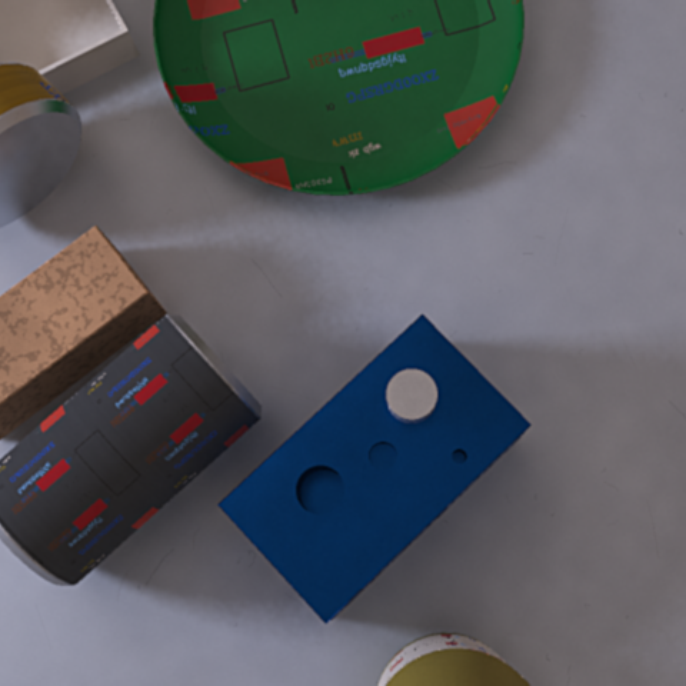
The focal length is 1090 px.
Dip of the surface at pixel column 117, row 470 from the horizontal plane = 25 deg
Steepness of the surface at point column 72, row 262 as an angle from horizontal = 0 deg
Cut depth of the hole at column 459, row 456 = 12 millimeters
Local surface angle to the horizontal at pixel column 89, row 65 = 90 deg
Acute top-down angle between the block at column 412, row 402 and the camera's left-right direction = 43 deg
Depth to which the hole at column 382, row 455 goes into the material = 6 millimeters
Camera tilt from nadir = 12 deg
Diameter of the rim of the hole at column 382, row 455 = 13 millimeters
